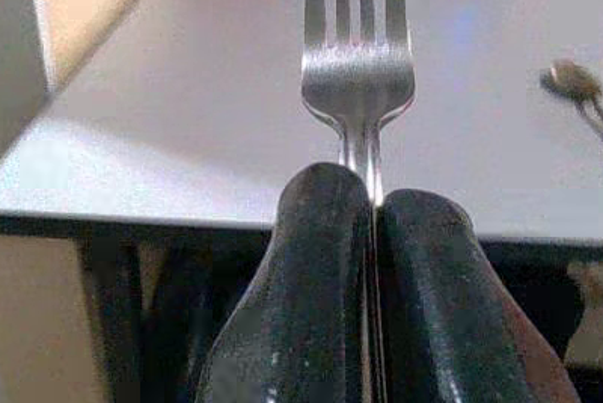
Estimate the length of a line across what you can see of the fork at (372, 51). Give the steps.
Physical size ≈ 2.3 cm
Edge pixels: (303, 51), (410, 51)
Size in the image = 410 − 303 = 107 px
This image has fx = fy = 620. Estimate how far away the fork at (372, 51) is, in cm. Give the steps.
Depth = focal length × physical size ÷ size in the image = 620 × 2.3 ÷ 107 = 13.3 cm
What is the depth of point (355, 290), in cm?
6.9
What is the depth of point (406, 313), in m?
0.07
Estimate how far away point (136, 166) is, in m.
0.35
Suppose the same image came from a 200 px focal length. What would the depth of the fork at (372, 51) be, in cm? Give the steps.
Depth = focal length × physical size ÷ size in the image = 200 × 2.3 ÷ 107 = 4.3 cm
